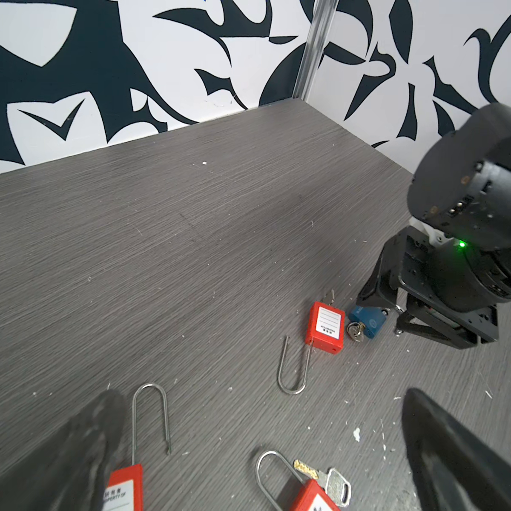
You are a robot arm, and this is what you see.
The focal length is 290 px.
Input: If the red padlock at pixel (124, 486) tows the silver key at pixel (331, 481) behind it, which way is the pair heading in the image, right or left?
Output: Left
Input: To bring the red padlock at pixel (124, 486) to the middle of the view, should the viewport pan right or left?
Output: Left
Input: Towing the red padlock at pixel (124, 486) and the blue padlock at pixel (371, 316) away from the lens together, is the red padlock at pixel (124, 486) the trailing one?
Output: Yes
